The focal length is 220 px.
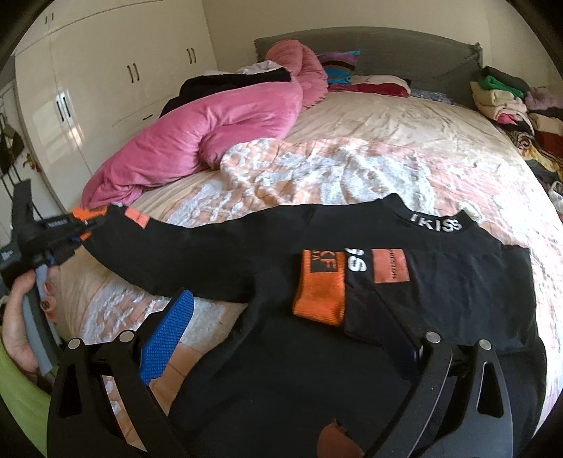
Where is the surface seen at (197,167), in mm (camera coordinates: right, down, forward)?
(-230, -178, 554)

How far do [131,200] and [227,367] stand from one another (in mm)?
537

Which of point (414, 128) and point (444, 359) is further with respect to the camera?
point (414, 128)

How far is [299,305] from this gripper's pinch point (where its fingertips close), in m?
0.071

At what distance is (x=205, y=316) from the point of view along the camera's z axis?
22.2 centimetres

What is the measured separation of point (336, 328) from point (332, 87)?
1597 mm

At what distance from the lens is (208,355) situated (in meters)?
0.169

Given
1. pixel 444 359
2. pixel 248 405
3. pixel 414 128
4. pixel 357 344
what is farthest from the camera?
pixel 414 128

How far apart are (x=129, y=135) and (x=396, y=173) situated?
7.081 feet

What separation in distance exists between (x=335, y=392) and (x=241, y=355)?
0.295 feet

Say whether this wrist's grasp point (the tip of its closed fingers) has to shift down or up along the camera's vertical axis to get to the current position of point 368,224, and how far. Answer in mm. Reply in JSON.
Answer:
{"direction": "up", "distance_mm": 46}

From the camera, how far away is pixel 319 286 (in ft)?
0.705

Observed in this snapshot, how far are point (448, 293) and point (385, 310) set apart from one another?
171mm

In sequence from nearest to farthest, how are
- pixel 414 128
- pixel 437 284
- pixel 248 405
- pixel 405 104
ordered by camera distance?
pixel 248 405, pixel 437 284, pixel 414 128, pixel 405 104

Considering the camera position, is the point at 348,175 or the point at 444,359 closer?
the point at 444,359

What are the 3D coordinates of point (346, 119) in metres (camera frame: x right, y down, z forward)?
(0.253, -0.428, 0.718)

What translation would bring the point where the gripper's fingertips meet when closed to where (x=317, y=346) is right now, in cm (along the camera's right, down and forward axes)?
(3.3, 6.7, 4.5)

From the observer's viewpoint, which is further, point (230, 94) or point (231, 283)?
point (230, 94)

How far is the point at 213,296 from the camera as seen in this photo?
0.236 meters

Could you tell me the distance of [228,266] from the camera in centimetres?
25.2

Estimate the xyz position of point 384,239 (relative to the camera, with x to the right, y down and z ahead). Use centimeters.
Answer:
(13.2, 1.0, 24.9)

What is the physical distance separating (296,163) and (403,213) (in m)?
0.270

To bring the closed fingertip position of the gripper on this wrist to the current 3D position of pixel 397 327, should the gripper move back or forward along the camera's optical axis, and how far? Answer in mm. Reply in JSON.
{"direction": "back", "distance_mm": 56}

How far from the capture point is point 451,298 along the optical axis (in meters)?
0.173

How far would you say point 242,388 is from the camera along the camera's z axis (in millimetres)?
148

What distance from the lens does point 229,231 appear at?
0.303 m

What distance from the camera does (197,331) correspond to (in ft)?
0.680
